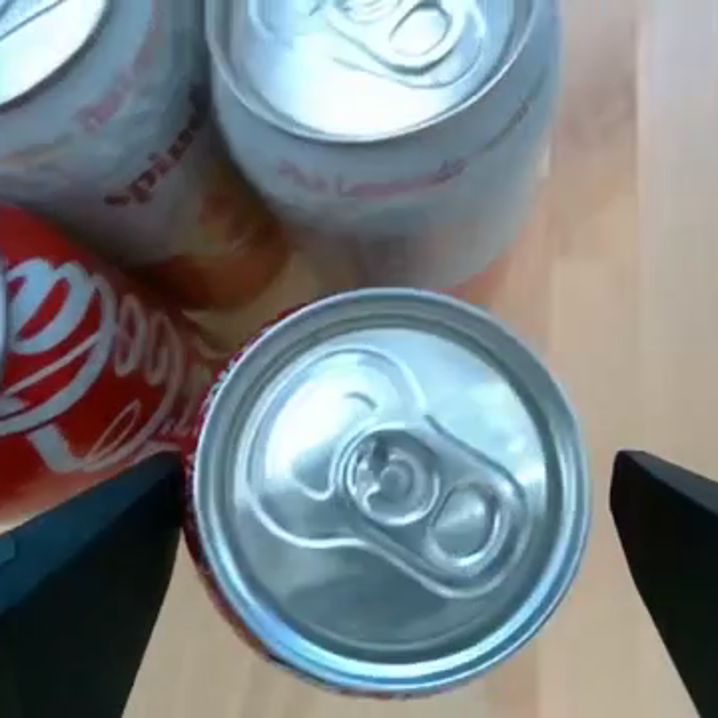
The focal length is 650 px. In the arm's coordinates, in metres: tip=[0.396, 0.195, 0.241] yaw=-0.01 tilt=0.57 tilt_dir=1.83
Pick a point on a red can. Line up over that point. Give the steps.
Red can: at (383, 489)
Where the gripper would land: (390, 478)
Error right in the picture ~ 0.000 m
Error up in the picture ~ -0.002 m
Picture right, in the arm's axes = (cos(yaw), sin(yaw)) = (cos(-0.01), sin(-0.01)) = (1.000, -0.010)
Picture up, in the arm's axes = (-sin(yaw), cos(yaw)) = (0.010, 1.000)
Move = error right * picture right + error up * picture up = 0.000 * (1.000, -0.010) + (-0.002) * (0.010, 1.000) = (0.000, -0.002) m
Target = tip + move = (0.396, 0.195) + (0.000, -0.002) = (0.396, 0.193) m
Length of the move = sqrt(0.000**2 + (-0.002)**2) = 0.002 m
Lined up already (within 0.02 m)? 0.002 < 0.02, so yes
